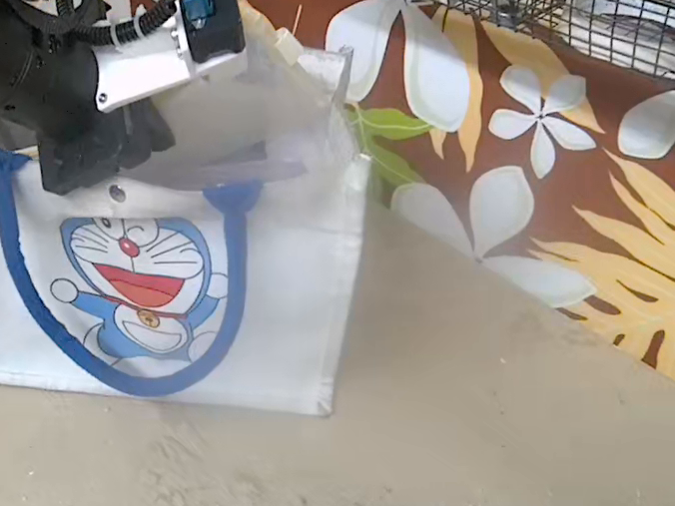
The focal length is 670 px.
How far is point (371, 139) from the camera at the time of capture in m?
0.81

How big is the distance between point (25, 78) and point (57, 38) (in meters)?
0.03

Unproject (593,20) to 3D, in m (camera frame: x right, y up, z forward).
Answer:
(0.147, 0.132, 0.450)

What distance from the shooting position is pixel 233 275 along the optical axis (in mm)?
432

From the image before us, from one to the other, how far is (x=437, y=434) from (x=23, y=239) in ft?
1.17

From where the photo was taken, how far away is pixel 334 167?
423mm

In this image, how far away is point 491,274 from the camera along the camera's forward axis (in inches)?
29.09

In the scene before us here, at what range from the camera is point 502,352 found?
2.165 feet

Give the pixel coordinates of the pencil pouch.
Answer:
(269, 113)

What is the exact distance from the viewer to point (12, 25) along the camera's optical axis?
0.30 metres

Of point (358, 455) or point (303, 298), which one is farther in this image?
point (358, 455)

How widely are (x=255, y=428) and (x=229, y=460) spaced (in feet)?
0.12

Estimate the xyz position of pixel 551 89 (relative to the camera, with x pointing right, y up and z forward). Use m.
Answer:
(0.180, 0.136, 0.653)

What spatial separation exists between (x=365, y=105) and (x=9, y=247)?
1.571ft

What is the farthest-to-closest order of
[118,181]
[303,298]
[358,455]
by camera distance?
[358,455]
[303,298]
[118,181]

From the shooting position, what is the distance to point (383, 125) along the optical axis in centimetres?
78.7

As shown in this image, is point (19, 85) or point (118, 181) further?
point (118, 181)

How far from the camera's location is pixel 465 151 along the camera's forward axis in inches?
28.88
